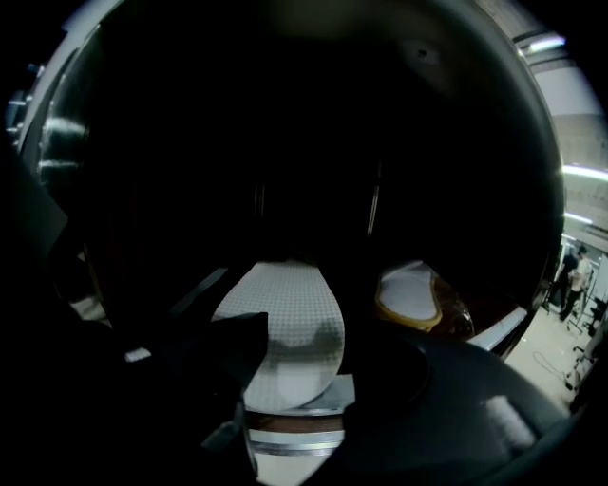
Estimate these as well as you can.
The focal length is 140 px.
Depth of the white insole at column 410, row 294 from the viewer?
About 0.151 m.
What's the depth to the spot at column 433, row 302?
0.129 m or so.
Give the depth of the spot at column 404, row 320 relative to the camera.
Around 0.120 m.
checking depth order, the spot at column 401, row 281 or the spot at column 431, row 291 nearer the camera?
The spot at column 431, row 291, by the look of it.
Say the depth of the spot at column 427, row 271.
The camera is 0.186 m from the spot at column 427, row 271.
